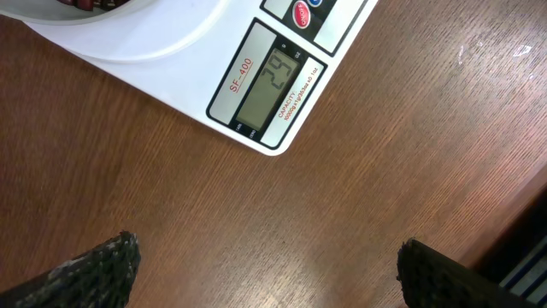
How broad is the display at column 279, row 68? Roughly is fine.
approx. 2 centimetres
